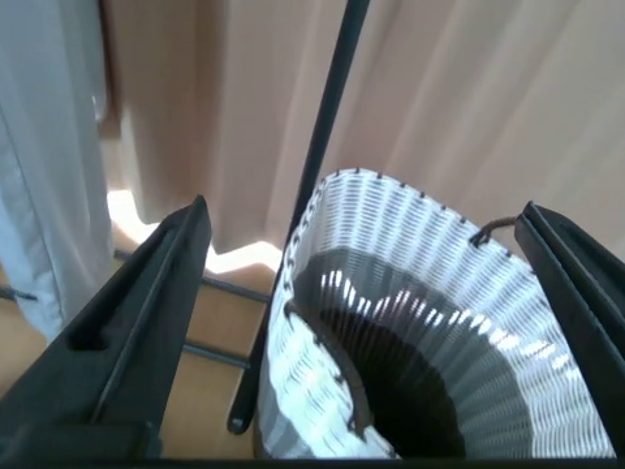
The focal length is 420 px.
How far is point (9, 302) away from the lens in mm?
772

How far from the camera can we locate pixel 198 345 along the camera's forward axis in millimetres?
791

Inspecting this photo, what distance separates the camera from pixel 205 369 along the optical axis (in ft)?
2.524

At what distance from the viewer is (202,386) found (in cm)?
75.2

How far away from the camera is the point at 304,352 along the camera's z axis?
37.0cm

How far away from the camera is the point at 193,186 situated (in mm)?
894

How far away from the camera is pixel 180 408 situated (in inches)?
28.64

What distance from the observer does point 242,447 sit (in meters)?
0.709

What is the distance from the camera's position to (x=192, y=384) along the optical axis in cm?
75.0
